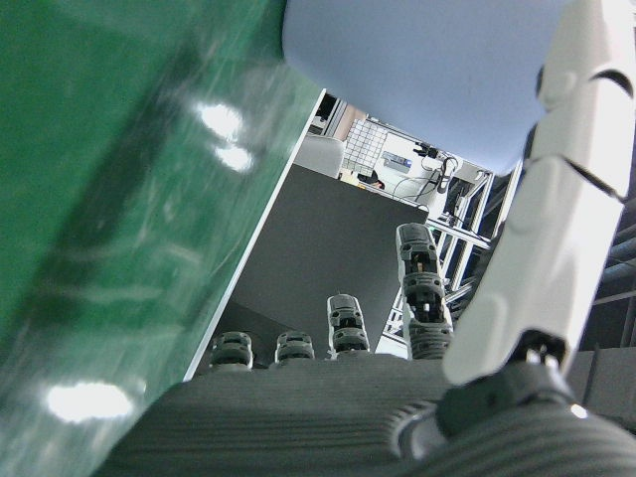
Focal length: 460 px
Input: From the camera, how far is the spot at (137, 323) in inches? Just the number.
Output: 5.4
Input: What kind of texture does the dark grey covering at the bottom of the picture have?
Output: It has fine ridges running across it, like ribbed fabric.
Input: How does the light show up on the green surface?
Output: As bright, glaring white reflections
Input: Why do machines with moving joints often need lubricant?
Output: Lubricant reduces friction and wear between the moving parts.
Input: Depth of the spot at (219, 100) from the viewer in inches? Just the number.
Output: 5.0
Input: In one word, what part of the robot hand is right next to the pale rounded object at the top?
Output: Thumb
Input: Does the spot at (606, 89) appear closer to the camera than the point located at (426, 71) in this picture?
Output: yes
